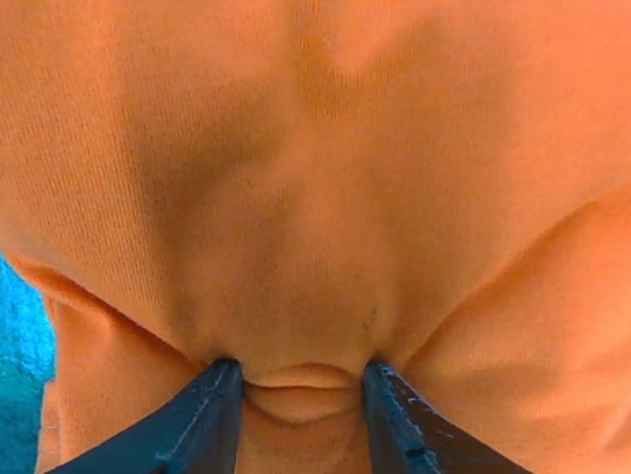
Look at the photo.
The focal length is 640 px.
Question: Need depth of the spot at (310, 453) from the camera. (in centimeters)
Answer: 14.0 centimeters, roughly.

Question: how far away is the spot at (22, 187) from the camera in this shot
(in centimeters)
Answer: Around 11.6 centimeters.

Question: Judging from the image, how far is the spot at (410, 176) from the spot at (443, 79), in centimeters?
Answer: It comes to 1.8 centimeters.

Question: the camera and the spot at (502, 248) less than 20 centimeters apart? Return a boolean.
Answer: true

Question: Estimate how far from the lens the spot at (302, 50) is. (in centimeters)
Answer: 11.5 centimeters or so.

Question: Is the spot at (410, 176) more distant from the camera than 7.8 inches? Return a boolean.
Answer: false

